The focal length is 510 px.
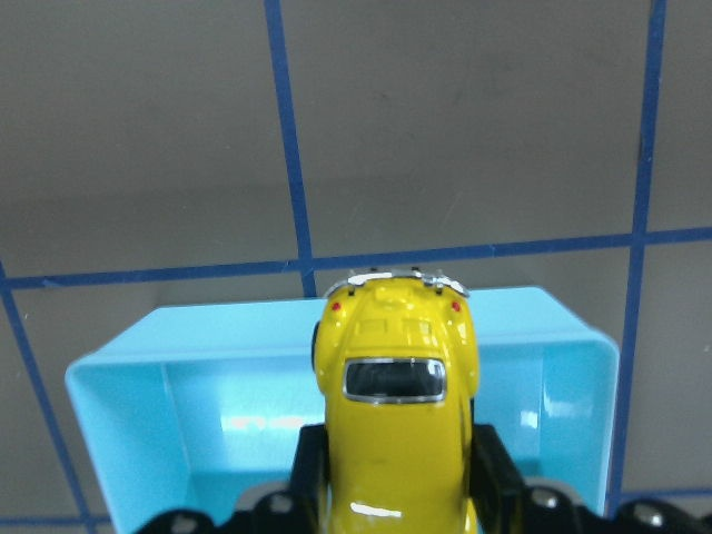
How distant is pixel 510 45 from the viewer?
0.323 metres

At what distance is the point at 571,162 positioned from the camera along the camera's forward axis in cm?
34.5

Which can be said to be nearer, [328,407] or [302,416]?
[328,407]

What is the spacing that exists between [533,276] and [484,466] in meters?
0.259

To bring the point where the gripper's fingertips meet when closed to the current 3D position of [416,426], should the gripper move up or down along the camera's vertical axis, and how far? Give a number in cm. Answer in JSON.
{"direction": "up", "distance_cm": 1.9}

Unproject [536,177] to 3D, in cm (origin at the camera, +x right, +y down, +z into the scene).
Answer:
(11.8, -5.8, 34.9)

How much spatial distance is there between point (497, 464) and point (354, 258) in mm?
255

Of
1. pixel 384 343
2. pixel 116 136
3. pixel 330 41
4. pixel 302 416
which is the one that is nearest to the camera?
pixel 384 343

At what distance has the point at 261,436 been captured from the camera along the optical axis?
429 mm

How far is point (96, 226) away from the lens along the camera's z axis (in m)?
0.379

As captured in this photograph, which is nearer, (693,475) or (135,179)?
(135,179)

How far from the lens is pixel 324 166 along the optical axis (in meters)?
0.355

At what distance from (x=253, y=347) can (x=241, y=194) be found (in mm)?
117

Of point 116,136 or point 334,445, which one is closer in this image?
point 334,445

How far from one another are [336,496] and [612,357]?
229 millimetres

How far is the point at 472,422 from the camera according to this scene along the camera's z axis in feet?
0.500

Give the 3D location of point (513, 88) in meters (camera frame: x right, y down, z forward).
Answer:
(0.097, -0.113, 0.332)

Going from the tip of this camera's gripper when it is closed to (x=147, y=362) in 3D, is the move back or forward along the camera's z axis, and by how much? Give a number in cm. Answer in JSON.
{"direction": "forward", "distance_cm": 14.1}

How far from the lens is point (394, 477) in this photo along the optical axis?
0.131 metres

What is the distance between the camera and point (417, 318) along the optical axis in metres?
0.138

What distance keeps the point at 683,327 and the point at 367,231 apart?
24.4 cm

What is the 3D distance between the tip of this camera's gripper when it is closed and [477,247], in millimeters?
231

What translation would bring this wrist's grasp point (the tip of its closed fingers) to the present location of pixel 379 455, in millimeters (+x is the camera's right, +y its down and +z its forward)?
(-6, -11, -29)

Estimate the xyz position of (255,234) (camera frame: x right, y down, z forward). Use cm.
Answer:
(-7.8, -2.1, 37.4)

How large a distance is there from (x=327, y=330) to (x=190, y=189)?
0.260 m

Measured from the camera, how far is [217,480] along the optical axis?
1.465ft

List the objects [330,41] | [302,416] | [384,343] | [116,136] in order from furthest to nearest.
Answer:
[302,416] > [116,136] > [330,41] > [384,343]
